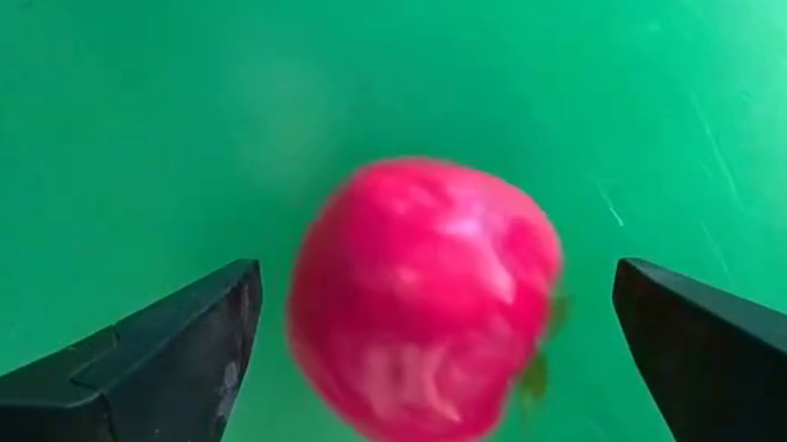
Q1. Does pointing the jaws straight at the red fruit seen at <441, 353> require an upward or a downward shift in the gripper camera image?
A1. Down

